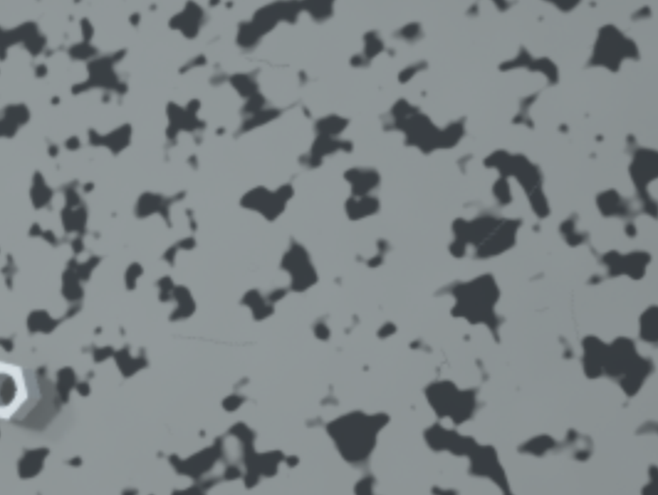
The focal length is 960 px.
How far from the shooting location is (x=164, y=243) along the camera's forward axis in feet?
0.77

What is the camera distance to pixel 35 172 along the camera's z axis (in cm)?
24.5

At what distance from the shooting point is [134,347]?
229mm

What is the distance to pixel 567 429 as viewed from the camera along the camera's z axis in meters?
0.20

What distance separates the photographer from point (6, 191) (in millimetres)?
246

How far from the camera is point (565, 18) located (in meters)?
0.22

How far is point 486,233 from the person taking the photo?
8.54 inches

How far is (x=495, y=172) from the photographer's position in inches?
8.64

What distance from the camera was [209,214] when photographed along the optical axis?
0.762ft
